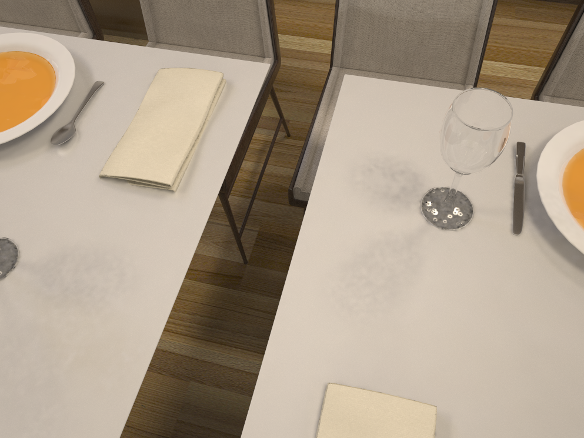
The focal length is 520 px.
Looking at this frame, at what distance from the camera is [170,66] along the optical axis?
105cm

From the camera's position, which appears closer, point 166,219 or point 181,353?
point 166,219

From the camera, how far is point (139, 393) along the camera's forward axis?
4.80ft

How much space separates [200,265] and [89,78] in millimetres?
765

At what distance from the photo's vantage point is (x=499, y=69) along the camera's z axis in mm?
2056

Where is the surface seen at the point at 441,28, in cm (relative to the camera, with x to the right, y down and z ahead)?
(37, -47, 128)

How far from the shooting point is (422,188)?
86cm

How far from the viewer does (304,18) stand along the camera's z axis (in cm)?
228

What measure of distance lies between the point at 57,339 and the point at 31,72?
1.88ft

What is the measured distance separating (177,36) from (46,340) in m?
1.04

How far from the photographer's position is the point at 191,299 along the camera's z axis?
160 cm

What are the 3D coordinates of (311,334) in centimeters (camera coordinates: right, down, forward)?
(3, 16, 74)

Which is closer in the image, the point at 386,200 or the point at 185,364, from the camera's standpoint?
the point at 386,200

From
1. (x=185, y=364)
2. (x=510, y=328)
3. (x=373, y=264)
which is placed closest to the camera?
(x=510, y=328)

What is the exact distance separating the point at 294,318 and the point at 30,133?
24.4 inches

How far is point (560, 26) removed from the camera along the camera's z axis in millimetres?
2170

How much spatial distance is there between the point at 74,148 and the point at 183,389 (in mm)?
798

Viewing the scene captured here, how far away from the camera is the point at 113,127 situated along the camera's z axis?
38.1 inches

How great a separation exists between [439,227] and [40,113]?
74 cm

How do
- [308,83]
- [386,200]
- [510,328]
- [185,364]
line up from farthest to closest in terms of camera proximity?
1. [308,83]
2. [185,364]
3. [386,200]
4. [510,328]

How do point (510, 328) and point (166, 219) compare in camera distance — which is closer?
point (510, 328)

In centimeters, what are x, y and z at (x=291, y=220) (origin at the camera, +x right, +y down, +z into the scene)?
(0, 0, 173)

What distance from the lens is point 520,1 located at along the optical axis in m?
2.27
